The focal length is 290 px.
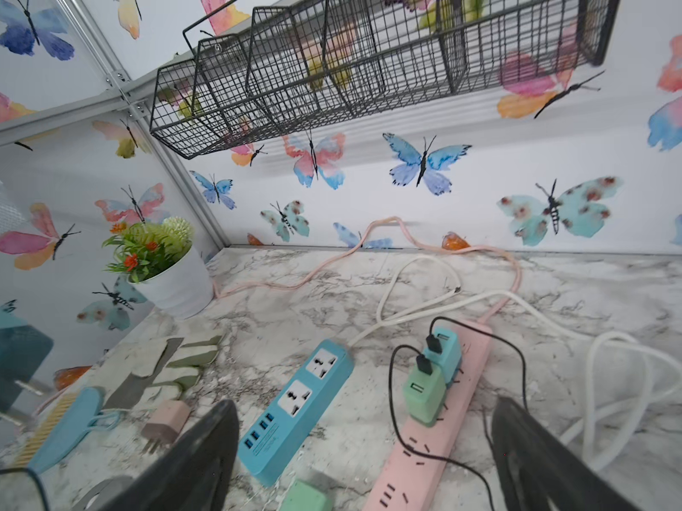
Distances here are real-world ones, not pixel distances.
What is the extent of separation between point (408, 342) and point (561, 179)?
0.305m

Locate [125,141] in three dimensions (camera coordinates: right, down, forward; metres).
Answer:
(-0.494, -0.247, 0.688)

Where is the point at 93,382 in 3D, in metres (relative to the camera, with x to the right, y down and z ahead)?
(-0.450, 0.216, 0.550)

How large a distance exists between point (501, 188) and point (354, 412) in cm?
37.1

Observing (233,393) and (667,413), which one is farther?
(233,393)

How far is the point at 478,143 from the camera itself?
414 mm

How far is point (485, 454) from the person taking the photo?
0.270 m

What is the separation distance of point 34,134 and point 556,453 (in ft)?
2.801

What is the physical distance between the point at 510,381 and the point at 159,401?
485mm

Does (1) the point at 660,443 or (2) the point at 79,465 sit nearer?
(1) the point at 660,443

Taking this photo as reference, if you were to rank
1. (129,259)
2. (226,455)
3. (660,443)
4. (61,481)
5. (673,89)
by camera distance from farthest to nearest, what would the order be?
(129,259)
(61,481)
(673,89)
(660,443)
(226,455)

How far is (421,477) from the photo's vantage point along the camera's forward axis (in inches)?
9.86

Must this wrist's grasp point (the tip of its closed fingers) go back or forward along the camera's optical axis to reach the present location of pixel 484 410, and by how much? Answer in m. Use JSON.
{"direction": "forward", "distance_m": 0.203}

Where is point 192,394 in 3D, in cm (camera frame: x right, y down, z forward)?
(-22.5, 19.8, 45.2)

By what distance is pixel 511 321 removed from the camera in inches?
14.32

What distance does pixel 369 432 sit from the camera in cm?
32.1

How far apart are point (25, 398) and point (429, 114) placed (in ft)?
2.877

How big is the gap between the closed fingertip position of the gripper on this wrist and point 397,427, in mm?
247

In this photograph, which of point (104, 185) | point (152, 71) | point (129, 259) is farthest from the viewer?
point (104, 185)

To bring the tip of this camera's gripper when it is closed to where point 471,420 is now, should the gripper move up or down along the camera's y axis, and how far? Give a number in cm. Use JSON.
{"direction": "down", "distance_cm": 11.2}

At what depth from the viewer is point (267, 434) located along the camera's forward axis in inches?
12.85

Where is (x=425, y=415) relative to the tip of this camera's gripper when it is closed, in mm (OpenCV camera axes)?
(74, 90, 169)

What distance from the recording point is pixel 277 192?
66.5 centimetres

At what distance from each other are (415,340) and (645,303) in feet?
0.902

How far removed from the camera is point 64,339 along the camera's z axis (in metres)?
0.621

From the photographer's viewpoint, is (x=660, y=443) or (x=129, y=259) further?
(x=129, y=259)

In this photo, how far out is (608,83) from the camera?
1.033 feet
